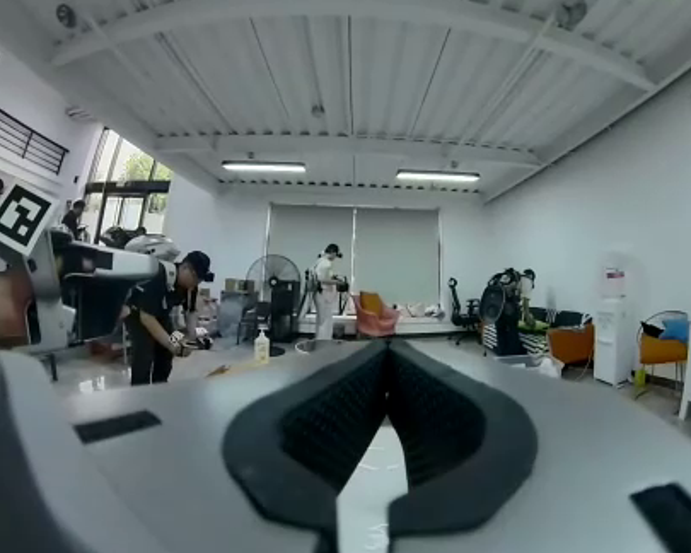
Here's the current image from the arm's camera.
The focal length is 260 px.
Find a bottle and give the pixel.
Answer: (263, 345)
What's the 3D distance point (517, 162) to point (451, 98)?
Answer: 1.52 m
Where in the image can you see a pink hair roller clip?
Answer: I can't tell, because I don't see any pink hair roller clip.
